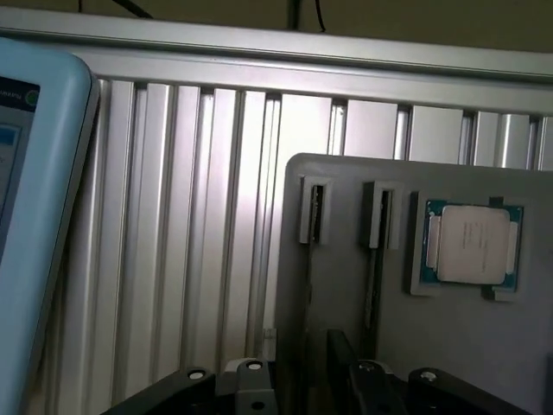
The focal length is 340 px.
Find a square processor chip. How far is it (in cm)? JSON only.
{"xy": [472, 244], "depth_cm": 18.2}
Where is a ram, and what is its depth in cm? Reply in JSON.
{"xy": [309, 292], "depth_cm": 19.0}
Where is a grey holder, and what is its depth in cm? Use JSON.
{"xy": [346, 181], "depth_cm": 19.4}
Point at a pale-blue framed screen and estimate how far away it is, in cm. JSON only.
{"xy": [35, 216], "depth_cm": 16.8}
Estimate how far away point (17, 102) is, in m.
0.17
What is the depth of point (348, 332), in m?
0.20
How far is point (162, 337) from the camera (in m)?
0.20
